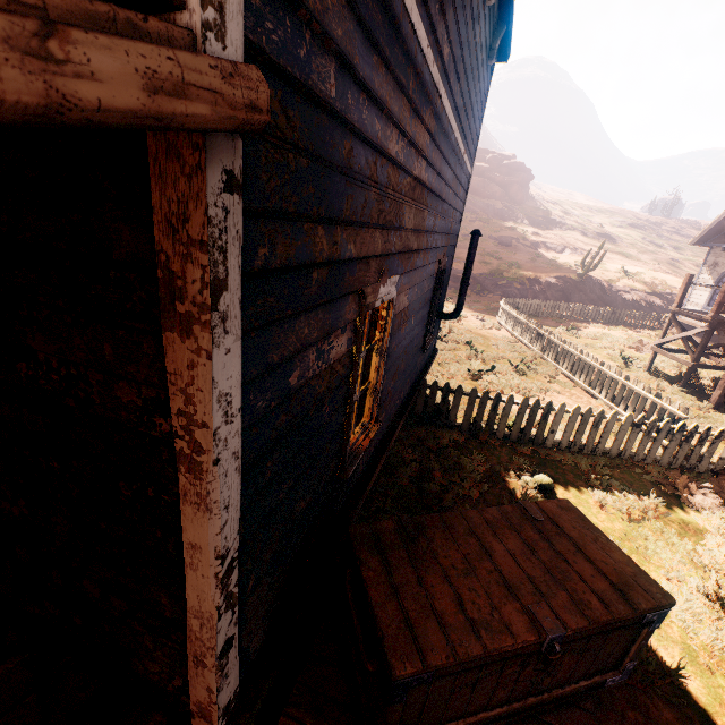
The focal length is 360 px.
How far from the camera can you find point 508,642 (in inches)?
79.4

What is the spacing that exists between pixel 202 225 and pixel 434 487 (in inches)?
222

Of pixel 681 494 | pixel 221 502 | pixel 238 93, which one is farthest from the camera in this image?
pixel 681 494

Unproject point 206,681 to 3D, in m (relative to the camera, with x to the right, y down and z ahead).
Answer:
(-0.78, 1.59, 1.81)

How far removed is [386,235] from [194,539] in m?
2.39

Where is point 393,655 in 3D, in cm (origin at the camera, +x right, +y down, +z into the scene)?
(16, 153, 189)

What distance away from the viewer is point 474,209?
40.9 m

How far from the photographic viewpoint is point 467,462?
21.4 feet

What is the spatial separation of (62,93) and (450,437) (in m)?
7.29

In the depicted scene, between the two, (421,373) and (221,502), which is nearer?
(221,502)

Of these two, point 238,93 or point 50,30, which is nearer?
point 50,30

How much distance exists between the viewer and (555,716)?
98.2 inches

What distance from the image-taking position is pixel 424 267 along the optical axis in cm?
493

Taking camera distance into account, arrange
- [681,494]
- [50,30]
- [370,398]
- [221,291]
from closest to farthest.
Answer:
1. [50,30]
2. [221,291]
3. [370,398]
4. [681,494]

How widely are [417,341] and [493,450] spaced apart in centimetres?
301

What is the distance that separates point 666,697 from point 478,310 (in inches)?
717

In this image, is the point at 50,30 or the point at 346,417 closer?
the point at 50,30

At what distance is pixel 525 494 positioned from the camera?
5598 millimetres

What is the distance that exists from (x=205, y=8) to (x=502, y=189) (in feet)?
172

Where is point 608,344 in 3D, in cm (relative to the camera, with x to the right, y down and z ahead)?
(1107, -79, 1628)

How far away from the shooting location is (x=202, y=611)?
164 centimetres

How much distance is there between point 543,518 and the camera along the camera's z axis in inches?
117

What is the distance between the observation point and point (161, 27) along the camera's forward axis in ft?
2.60
